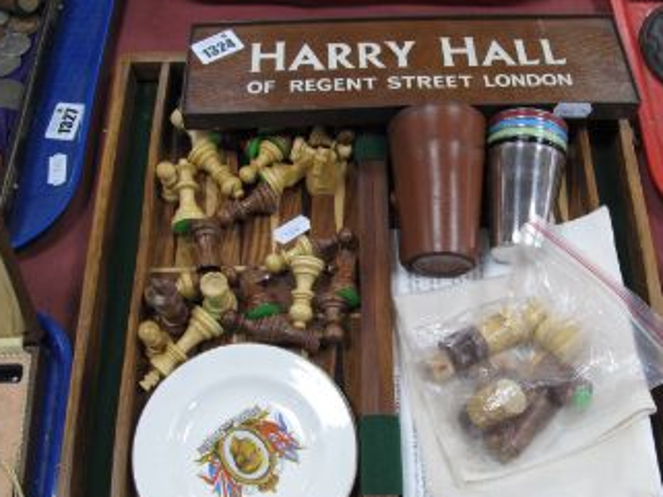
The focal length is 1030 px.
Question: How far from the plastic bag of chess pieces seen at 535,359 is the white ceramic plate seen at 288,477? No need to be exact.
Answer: 19 cm

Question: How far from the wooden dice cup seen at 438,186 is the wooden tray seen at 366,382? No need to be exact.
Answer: 15 cm

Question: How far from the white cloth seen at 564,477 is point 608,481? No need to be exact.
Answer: 3 cm

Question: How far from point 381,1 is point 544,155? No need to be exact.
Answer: 28 cm

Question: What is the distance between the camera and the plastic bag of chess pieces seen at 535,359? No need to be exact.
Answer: 72 cm

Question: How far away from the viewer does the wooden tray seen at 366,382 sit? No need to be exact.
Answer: 70 cm

